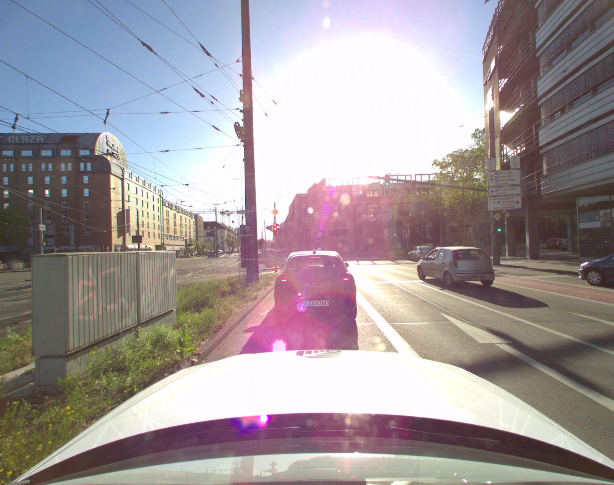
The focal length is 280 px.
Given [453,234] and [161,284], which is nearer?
[161,284]

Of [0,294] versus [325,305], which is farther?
[0,294]

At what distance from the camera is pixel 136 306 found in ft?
13.7

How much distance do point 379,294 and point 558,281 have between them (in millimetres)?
7581

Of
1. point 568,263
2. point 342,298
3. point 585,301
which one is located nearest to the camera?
point 342,298

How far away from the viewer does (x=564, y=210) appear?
910 inches

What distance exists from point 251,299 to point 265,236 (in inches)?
2799

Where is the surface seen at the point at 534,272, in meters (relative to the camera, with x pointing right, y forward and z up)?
(11.75, 13.99, -1.54)

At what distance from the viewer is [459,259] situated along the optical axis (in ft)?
30.8

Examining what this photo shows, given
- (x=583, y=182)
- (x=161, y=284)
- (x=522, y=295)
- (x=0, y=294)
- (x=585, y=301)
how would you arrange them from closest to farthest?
(x=161, y=284) → (x=585, y=301) → (x=522, y=295) → (x=0, y=294) → (x=583, y=182)

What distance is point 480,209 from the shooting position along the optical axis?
5447 cm

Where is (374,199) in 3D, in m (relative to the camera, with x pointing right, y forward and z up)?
(17.97, 73.74, 11.39)

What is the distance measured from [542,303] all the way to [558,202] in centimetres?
2119

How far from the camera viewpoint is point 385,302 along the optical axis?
24.3 ft

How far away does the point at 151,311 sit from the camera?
451 cm

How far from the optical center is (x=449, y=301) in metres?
7.38

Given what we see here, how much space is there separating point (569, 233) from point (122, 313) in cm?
3667

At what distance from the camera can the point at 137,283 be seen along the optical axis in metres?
4.25

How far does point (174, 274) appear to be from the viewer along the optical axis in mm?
5259

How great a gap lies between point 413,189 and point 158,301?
255 feet

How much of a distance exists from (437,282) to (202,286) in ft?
32.2

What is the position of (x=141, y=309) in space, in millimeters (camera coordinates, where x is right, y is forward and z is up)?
(-2525, 4302, -1018)

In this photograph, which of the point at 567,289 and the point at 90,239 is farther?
the point at 90,239
